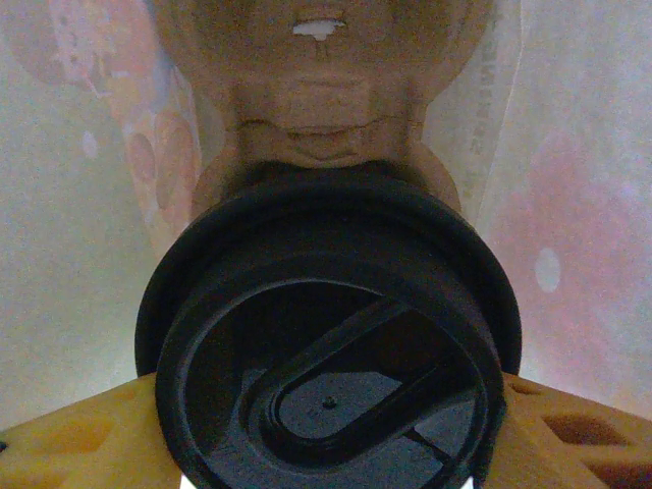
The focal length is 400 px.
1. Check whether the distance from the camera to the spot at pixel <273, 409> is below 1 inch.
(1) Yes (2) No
(2) No
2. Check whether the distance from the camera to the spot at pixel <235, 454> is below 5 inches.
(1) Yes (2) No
(1) Yes
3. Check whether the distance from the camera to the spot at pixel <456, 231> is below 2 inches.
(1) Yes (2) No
(2) No
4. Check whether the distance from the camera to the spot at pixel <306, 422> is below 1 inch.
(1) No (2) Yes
(1) No
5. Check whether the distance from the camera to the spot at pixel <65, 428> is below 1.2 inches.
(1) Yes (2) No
(2) No
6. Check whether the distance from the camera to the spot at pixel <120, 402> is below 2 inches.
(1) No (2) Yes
(1) No
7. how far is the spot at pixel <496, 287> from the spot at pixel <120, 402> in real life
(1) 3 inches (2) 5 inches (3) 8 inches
(1) 3 inches
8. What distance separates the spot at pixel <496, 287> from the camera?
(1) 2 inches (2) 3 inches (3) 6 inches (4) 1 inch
(2) 3 inches
